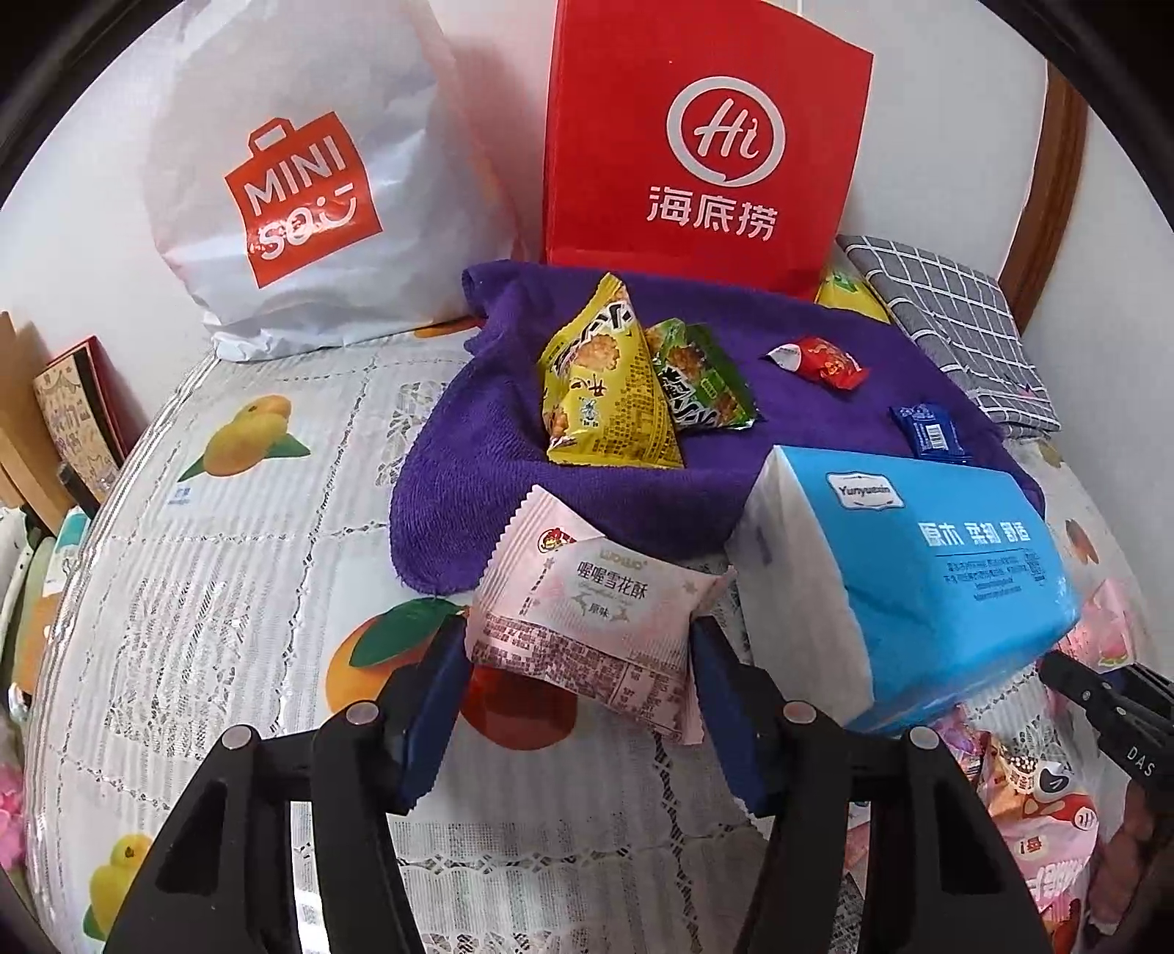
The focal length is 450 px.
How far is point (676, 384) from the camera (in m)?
0.181
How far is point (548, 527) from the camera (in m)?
0.126
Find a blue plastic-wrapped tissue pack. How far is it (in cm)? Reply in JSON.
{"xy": [899, 584], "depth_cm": 9.8}
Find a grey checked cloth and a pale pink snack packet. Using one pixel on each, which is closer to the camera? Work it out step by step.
Grey checked cloth: pixel (943, 319), depth ≈ 32.4 cm
Pale pink snack packet: pixel (593, 617), depth ≈ 11.1 cm
Comparison: 11.1 < 32.4
Answer: pale pink snack packet
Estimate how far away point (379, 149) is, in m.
0.169
